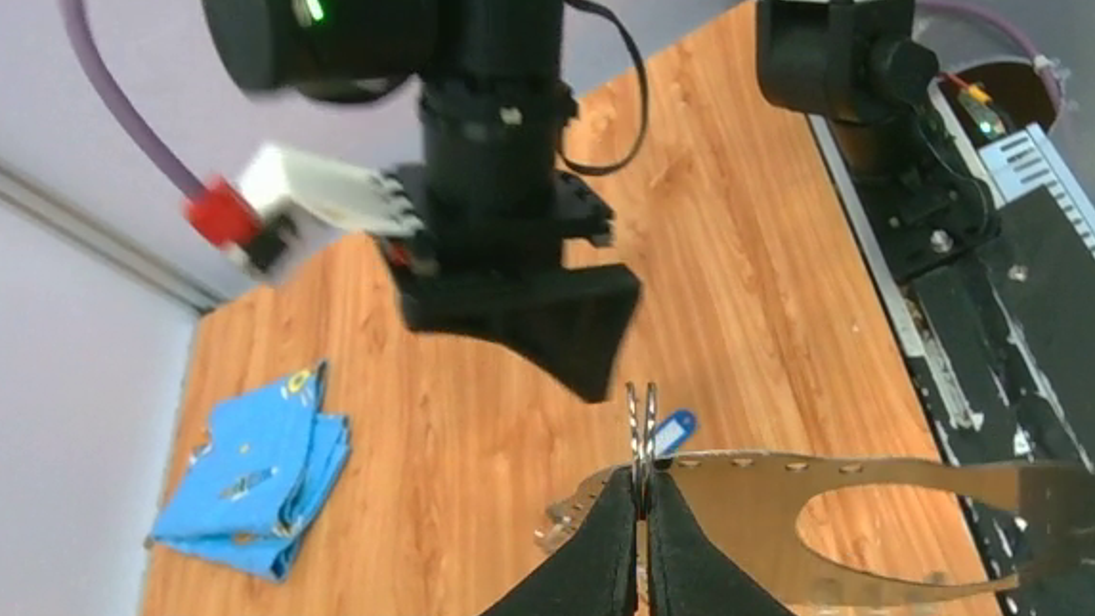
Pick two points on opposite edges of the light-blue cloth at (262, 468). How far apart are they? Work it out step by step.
Physical size: about 19.0 cm
Edge pixels: (215, 561), (314, 366)
Apparent size = sqrt((314 - 215)^2 + (561 - 366)^2) = 219 px
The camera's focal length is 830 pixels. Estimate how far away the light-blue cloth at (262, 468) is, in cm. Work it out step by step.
Distance from the camera = focal length * physical size / apparent size = 830 * 19.0 / 219 = 72.0 cm
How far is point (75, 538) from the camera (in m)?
0.751
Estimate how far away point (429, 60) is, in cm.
28.5
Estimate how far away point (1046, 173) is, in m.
0.506
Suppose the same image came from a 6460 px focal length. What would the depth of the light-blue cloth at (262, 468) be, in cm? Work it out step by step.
Distance from the camera = focal length * physical size / apparent size = 6460 * 19.0 / 219 = 560.5 cm
